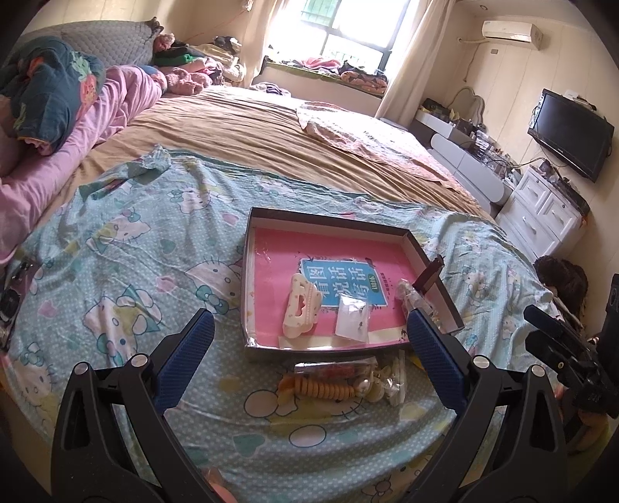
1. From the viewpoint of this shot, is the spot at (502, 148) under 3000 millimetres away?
Yes.
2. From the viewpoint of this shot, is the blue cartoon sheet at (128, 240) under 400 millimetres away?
Yes.
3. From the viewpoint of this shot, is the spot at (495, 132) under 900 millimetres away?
No.
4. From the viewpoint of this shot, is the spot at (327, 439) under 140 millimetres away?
No.
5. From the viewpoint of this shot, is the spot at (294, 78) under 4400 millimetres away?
Yes.
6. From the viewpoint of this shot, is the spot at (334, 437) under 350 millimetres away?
Yes.
